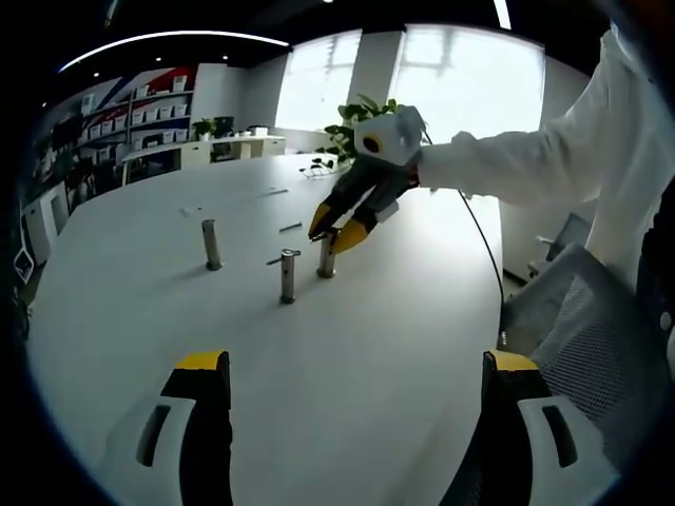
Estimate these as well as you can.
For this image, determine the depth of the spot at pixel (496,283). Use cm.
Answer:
36.5
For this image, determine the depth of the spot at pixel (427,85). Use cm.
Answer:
193.9
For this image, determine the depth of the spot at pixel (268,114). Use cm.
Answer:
372.7
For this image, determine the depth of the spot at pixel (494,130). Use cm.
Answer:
172.2
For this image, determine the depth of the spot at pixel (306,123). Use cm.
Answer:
326.4
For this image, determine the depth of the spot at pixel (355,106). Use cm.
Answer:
73.4
